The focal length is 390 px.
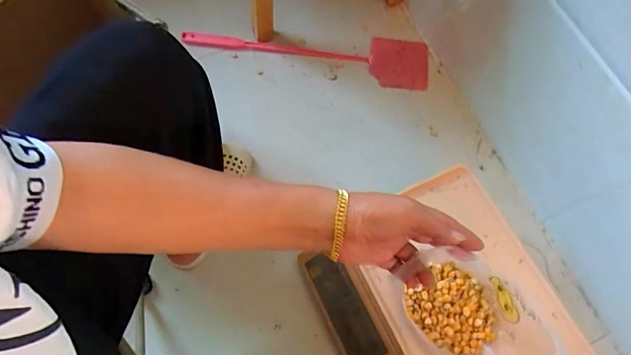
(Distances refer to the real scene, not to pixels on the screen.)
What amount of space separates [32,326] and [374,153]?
2.117 ft

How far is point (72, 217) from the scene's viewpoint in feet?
0.900

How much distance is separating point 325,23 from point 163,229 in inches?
29.34

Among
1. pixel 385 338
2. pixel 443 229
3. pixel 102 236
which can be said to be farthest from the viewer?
pixel 385 338

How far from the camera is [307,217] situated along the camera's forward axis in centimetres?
32.7

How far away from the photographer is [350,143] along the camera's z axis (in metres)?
0.801

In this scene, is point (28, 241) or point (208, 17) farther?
point (208, 17)

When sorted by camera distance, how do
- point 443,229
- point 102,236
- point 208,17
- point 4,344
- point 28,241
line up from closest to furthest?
point 4,344 → point 28,241 → point 102,236 → point 443,229 → point 208,17

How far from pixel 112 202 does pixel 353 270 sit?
378 millimetres

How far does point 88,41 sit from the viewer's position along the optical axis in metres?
0.321

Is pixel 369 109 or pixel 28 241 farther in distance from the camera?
pixel 369 109

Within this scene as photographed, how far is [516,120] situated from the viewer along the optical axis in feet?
2.389

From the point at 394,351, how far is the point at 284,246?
32.1 cm

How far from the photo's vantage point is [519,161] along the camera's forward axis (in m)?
0.741

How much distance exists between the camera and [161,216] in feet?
0.951

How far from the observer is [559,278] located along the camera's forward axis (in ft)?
2.330

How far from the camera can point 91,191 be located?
0.274 meters

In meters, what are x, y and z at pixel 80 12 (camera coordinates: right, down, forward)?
(-0.356, -0.249, 0.597)

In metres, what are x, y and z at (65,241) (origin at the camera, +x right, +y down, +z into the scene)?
(-0.180, 0.046, 0.285)

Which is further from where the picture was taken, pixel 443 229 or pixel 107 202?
pixel 443 229

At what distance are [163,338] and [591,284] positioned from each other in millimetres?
730

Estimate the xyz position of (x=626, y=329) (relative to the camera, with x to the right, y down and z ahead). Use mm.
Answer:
(509, 249, 646)

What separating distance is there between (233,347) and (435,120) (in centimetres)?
57.2
